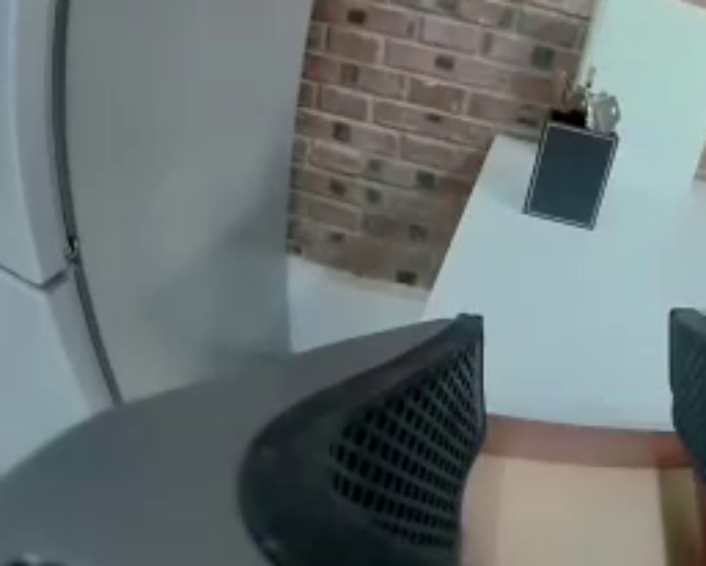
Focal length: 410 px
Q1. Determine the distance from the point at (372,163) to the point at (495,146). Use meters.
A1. 0.274 meters

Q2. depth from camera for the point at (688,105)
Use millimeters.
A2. The point at (688,105) sits about 453 millimeters away.

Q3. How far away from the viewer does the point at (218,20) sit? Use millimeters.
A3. 465 millimeters.

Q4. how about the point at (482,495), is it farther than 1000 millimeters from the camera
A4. no

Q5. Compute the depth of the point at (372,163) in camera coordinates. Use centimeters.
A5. I'd say 83.5 centimeters.

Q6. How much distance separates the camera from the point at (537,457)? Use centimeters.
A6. I'd estimate 43.5 centimeters.

